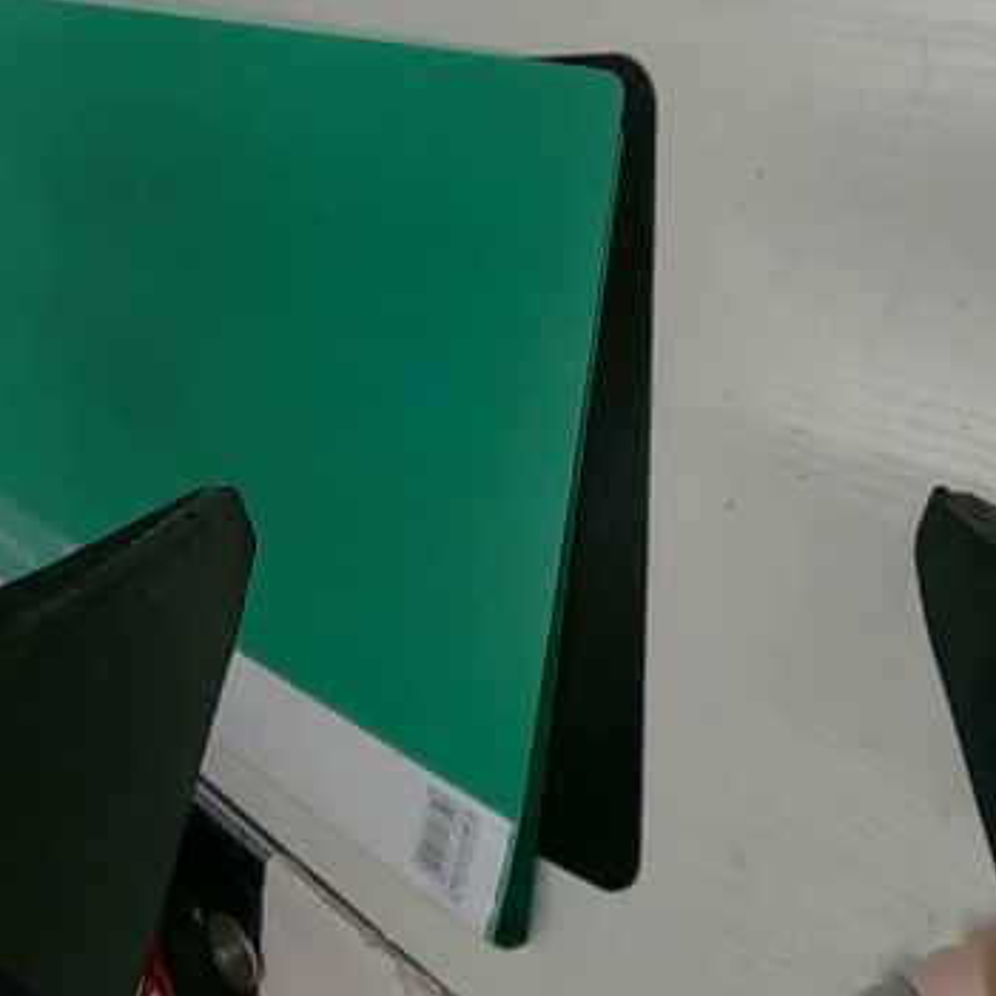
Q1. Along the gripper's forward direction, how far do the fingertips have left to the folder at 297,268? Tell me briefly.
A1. 15.5 cm ahead.

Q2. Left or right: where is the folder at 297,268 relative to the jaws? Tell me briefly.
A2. Left for the folder at 297,268.

